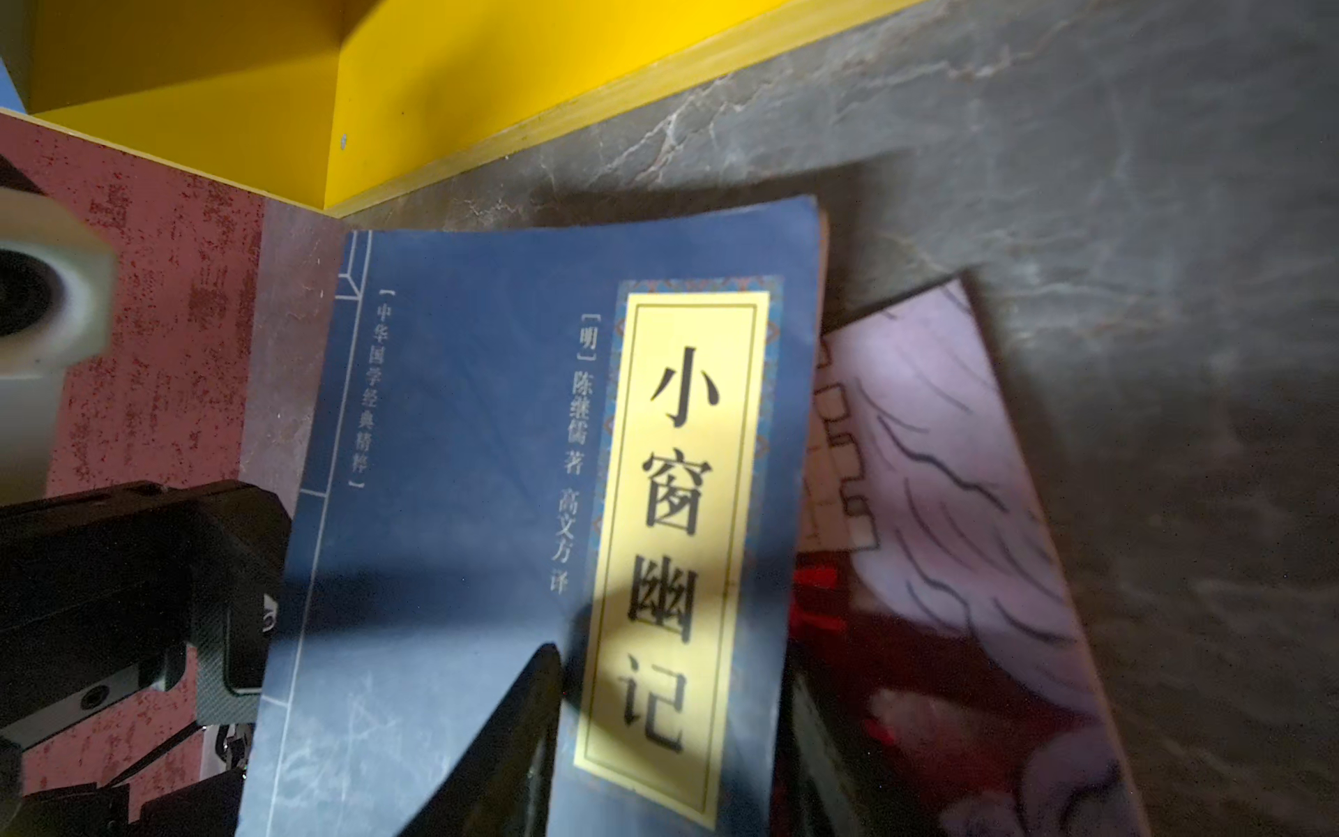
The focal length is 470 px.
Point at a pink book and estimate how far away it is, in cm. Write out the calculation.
Position in the image: (932, 608)
Opposite edges: (802, 644), (1057, 554)
Size in the image = √((1057 − 802)² + (644 − 554)²) = 270 px
Physical size ≈ 4.5 cm
Distance = focal length × physical size ÷ size in the image = 470 × 4.5 ÷ 270 = 7.8 cm
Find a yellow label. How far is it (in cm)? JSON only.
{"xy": [694, 338], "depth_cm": 9.1}
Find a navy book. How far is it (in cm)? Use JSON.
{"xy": [560, 428], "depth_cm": 10.2}
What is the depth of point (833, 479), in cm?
9.2
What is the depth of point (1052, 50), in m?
0.08
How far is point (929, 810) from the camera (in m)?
0.08
